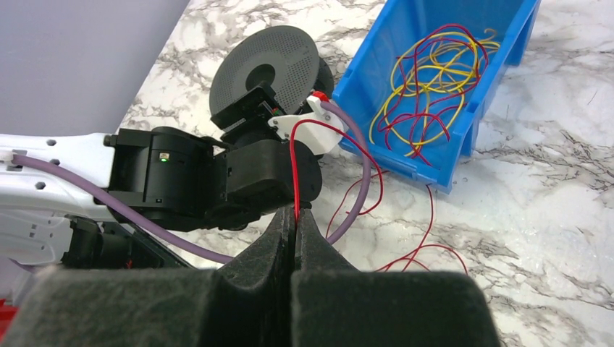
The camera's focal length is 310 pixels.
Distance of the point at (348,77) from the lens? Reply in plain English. The distance from the camera to the point at (348,77) is 36.2 centimetres.
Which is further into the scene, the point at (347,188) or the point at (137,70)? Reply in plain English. From the camera's viewpoint, the farther of the point at (347,188) and the point at (137,70) is the point at (137,70).
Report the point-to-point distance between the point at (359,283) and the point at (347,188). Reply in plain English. distance from the point at (359,283) to the point at (347,188) is roughly 41.1 centimetres
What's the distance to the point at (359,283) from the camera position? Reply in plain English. The picture puts the point at (359,283) at a depth of 3.3 centimetres.
